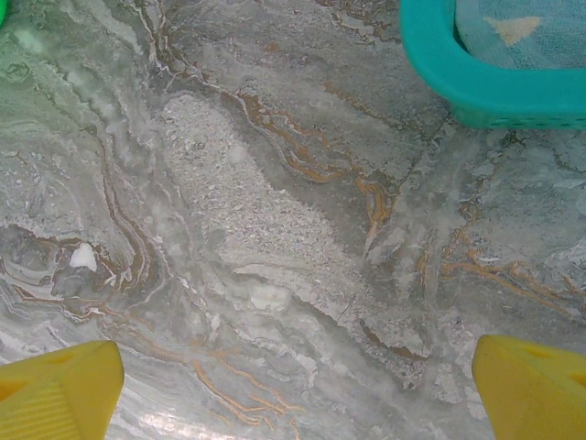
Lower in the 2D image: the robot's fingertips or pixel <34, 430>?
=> pixel <34, 430>
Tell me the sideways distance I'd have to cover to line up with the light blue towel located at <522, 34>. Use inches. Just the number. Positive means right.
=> +4
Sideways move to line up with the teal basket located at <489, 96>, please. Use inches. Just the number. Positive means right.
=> +2
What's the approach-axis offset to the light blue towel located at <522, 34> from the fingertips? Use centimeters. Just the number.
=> 12
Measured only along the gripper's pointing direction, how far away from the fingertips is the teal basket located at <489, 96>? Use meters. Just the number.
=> 0.04
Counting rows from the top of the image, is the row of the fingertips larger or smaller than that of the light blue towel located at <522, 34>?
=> larger
